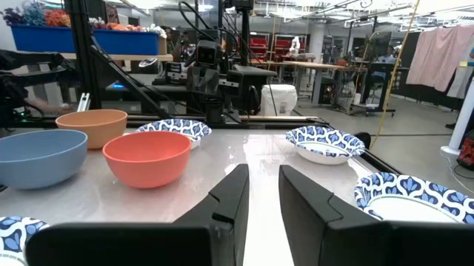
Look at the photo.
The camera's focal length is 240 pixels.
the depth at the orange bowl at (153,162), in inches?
15.3in.
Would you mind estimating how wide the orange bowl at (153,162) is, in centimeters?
Roughly 13.2cm.
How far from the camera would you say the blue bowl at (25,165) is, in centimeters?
The depth is 37.5cm.
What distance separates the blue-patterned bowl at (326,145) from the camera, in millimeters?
The camera is 634mm from the blue-patterned bowl at (326,145).
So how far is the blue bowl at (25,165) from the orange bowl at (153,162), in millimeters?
They're about 200mm apart.
